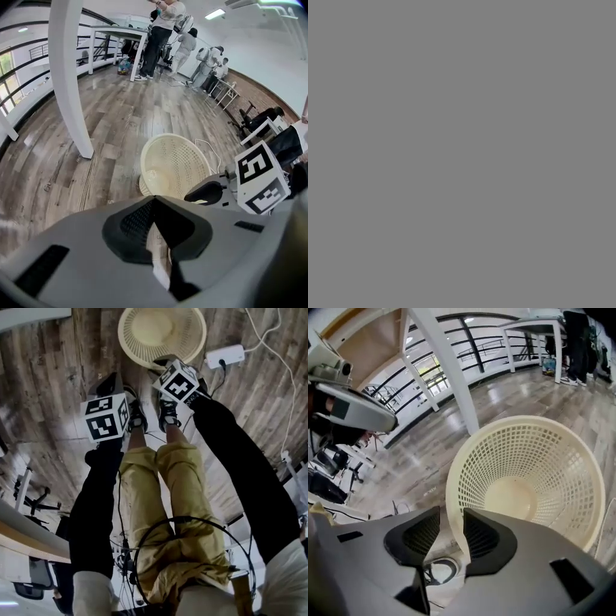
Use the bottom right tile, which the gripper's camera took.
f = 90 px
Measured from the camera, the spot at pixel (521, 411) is 522 mm away.
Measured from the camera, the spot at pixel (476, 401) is 774 mm away.
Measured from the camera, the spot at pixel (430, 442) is 669 mm away.
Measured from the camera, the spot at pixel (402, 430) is 912 mm away.
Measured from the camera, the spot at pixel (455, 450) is 536 mm away.
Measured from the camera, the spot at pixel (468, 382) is 944 mm away.
